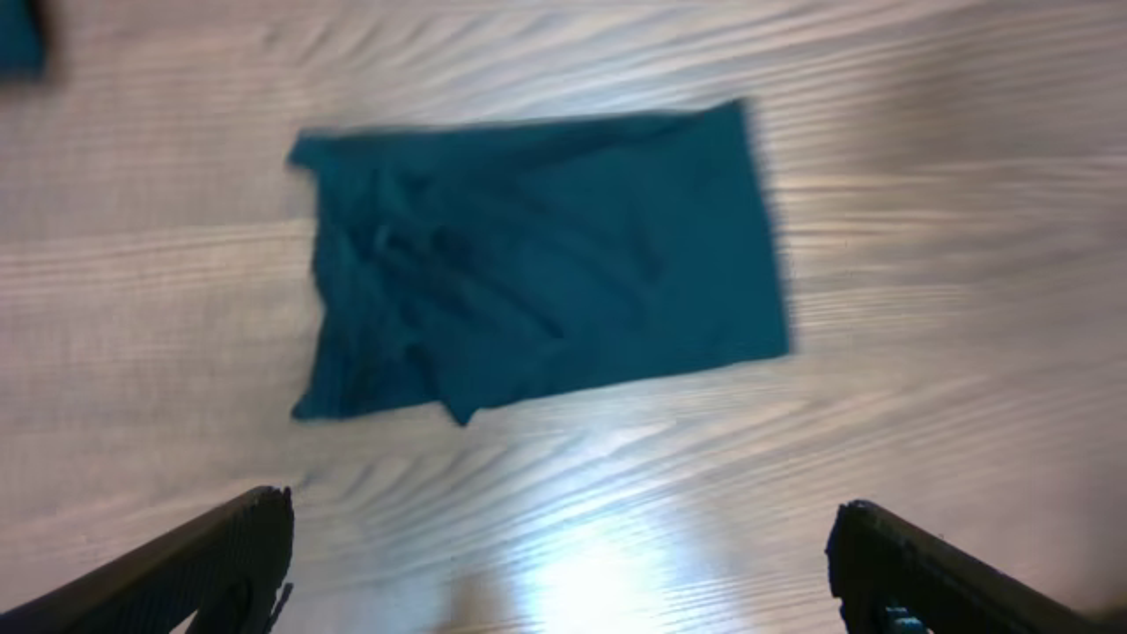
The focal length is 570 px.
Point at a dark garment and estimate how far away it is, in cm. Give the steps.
Location: (546, 254)
Edge pixels: (318, 283), (771, 250)
Size in pixels = sqrt((771 - 318)^2 + (283 - 250)^2) = 454 px
True size: about 30.4 cm
Distance = focal length * true size / size in pixels = 570 * 30.4 / 454 = 38.2 cm
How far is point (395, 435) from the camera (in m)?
0.378
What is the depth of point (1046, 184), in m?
0.433
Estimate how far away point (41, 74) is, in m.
0.339
